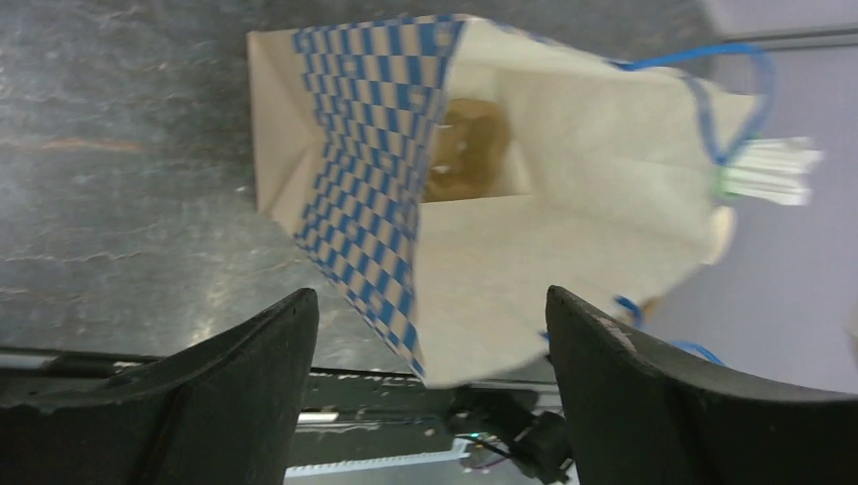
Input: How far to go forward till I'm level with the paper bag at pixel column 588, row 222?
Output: 18.8 cm
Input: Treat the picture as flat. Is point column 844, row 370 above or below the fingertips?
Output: Below
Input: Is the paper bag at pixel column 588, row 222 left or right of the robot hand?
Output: Right
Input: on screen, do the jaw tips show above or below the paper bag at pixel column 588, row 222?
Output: Below
